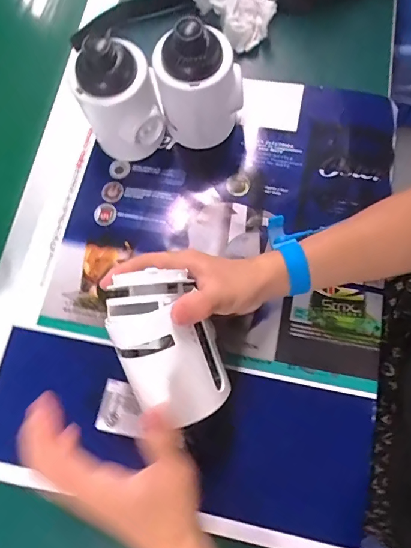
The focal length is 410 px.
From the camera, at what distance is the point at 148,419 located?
281mm

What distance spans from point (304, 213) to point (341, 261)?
69 millimetres

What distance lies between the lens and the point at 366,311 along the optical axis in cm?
38.5

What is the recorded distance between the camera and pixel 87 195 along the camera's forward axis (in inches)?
17.13

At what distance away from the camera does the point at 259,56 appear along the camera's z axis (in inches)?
18.08

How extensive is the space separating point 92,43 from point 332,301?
1.025ft

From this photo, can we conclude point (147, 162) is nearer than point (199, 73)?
No

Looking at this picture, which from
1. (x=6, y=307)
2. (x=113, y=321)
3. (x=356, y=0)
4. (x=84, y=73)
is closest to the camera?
(x=113, y=321)

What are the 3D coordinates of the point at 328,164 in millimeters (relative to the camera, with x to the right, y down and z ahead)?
(130, -115, 426)

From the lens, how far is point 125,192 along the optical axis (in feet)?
1.423

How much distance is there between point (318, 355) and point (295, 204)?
15.3 centimetres

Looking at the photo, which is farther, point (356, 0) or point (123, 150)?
point (356, 0)

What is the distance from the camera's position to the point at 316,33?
1.780 feet

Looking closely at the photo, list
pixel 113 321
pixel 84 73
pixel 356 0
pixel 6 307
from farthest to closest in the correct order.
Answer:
pixel 356 0 > pixel 6 307 > pixel 84 73 > pixel 113 321

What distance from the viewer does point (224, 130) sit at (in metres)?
0.417

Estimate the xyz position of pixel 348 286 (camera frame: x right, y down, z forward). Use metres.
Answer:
(0.139, 0.012, 0.393)

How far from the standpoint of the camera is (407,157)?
3.492ft

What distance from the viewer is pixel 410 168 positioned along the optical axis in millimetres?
1083

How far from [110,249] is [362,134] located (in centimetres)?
29.1

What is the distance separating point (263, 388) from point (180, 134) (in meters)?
0.268

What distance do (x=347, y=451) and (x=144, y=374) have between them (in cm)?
19.8

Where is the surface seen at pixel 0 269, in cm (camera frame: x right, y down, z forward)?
(-20.9, -0.4, 42.1)

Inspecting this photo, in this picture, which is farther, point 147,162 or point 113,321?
point 147,162
